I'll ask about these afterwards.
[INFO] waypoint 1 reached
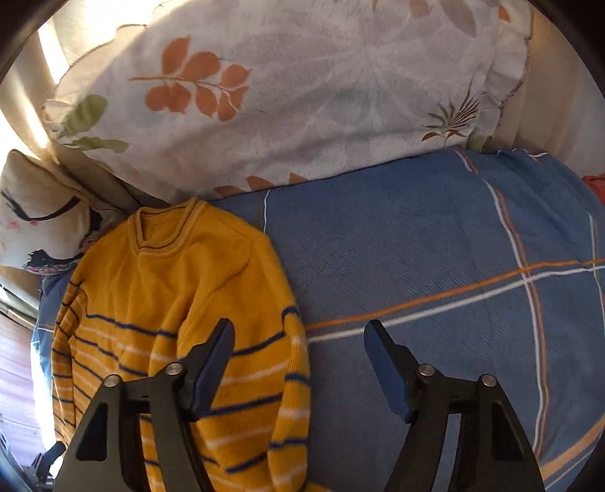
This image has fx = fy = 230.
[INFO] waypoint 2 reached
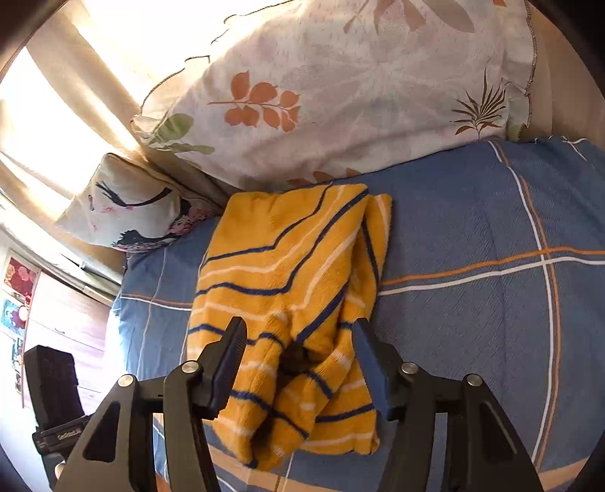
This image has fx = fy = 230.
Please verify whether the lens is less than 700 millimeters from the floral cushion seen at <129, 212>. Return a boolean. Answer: True
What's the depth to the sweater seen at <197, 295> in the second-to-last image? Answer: About 170 millimeters.
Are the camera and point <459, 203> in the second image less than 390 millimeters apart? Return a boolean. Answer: True
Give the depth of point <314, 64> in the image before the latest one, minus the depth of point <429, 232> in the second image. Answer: -77 millimeters.
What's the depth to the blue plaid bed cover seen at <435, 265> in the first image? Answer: About 156 millimeters.
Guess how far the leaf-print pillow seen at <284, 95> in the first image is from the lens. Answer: About 136 millimeters.
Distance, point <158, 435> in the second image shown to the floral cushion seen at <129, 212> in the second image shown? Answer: About 399 millimeters.
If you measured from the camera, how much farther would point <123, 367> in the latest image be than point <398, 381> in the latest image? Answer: About 353 millimeters.
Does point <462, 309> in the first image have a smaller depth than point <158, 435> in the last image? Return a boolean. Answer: True
